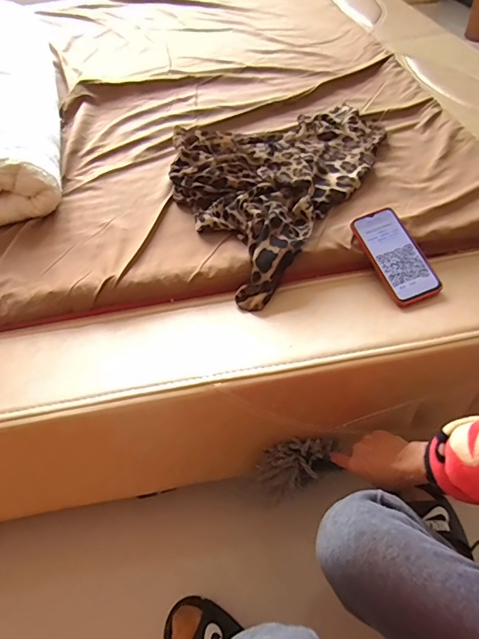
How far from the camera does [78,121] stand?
1.14 metres

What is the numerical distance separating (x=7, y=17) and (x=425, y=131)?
1.38m

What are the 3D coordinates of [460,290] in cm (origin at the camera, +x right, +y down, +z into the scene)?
(34.0, -4.4, 66.8)

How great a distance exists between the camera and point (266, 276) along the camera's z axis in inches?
26.93

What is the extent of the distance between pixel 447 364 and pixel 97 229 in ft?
2.14

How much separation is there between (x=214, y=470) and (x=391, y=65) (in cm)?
115.3

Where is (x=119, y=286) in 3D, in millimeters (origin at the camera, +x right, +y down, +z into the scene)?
(-192, -53, 698)

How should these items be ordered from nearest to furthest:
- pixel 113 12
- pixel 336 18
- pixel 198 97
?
pixel 198 97 → pixel 336 18 → pixel 113 12

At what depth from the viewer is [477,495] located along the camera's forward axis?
46.7 cm

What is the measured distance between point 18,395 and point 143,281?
0.25m

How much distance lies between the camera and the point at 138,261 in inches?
28.97

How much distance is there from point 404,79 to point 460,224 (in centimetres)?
61.4

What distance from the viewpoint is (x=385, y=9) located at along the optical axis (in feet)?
5.55

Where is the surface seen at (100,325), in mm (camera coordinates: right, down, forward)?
(-219, 10, 686)

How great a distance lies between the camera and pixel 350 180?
0.83 m

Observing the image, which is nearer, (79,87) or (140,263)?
(140,263)

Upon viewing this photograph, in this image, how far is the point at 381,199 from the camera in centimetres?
79.9

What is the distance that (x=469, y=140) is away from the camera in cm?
91.2

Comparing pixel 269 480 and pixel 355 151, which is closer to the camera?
pixel 269 480

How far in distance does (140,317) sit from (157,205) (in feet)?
0.87

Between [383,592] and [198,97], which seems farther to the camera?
[198,97]

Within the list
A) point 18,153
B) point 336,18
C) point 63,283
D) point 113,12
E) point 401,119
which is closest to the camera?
point 63,283

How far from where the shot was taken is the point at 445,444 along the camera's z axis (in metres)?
0.50
